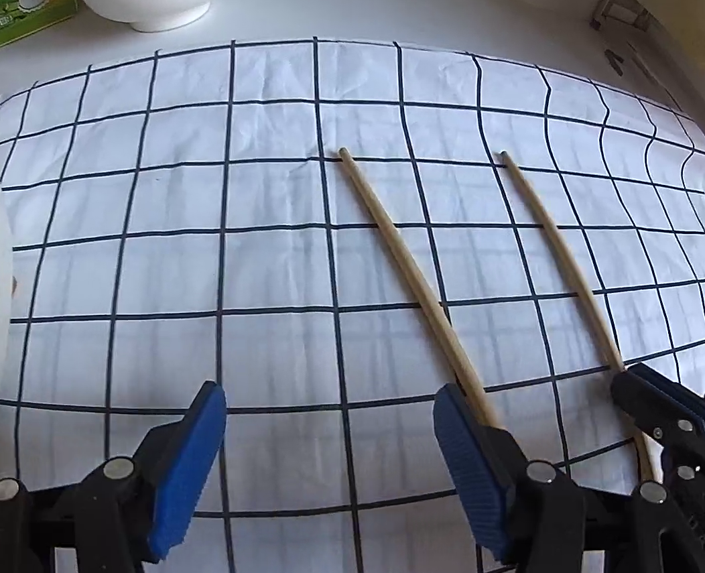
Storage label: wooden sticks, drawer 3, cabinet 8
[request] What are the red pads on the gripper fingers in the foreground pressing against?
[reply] The pads on the gripper fingers are blue, not red, and the pair in the middle is open with nothing between them.
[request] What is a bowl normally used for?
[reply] Holding food
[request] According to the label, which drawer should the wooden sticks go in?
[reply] The wooden sticks should go in drawer 3.
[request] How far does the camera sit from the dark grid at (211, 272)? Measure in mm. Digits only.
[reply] 164
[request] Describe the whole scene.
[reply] A white cloth with a grid of dark lines covers most of the surface, and two thin wooden sticks lie on it. Black gripper fingers with blue pads reach in from the bottom. Part of a white bowl and a green box can be seen at the top left.
